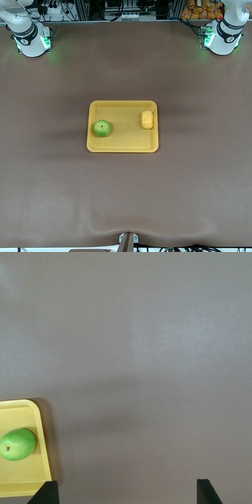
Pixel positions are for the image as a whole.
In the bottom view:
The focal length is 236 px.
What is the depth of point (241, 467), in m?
0.621
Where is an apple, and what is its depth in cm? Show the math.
Location: (17, 444)
Edge pixels: (12, 430), (22, 458)
Size in pixels = √((22 - 12)² + (458 - 430)²) = 30 px
Actual size ≈ 7.6 cm
Depth = focal length · actual size / size in pixels = 236 · 7.6 / 30 = 59.8 cm
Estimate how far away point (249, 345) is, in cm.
56.5
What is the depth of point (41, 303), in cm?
57.0
